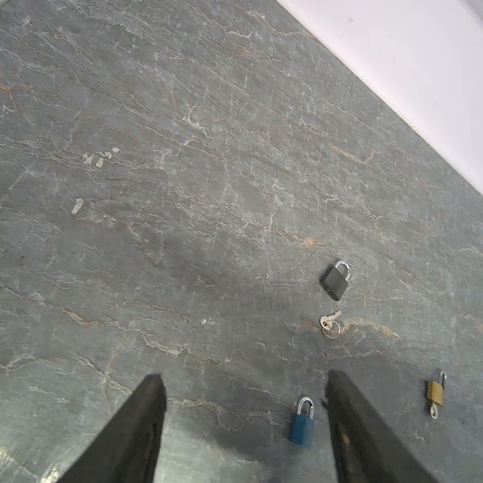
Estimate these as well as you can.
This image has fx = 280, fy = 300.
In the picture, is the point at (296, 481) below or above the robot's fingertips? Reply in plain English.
In the picture, the point at (296, 481) is below the robot's fingertips.
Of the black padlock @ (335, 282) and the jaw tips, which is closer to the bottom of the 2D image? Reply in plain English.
The jaw tips are nearer the bottom of the 2D image than the black padlock @ (335, 282).
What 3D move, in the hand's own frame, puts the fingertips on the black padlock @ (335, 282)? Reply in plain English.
The hand-frame displacement from the fingertips to the black padlock @ (335, 282) is 12.7 cm to the right, 12.7 cm down and 23.3 cm forward.
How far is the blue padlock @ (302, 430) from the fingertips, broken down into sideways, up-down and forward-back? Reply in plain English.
Looks like 6.7 cm to the right, 21.4 cm down and 10.9 cm forward.
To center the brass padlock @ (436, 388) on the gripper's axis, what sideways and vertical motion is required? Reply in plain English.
The sideways and vertical offset from the gripper's axis to the brass padlock @ (436, 388) is 27.9 cm to the right and 27.0 cm down.
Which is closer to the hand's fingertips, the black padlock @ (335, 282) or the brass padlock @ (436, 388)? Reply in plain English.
The black padlock is the nearer one.
